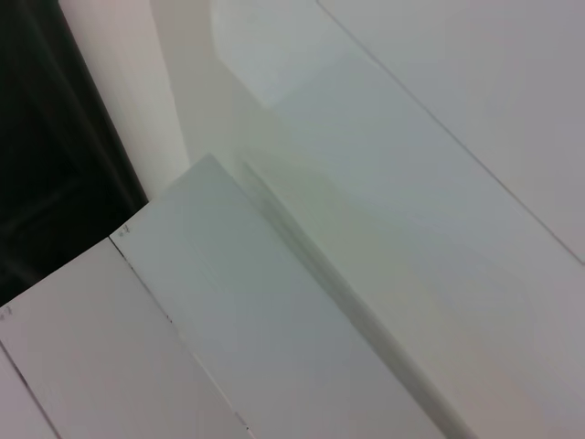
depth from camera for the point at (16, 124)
111.1in.

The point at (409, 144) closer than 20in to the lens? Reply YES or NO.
NO.

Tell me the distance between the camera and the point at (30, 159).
120.5in.

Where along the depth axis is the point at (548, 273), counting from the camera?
24.4in.

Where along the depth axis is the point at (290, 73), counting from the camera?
33.2in.

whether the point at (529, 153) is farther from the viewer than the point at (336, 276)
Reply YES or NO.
NO.

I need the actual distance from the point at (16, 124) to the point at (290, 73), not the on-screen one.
96.2in.

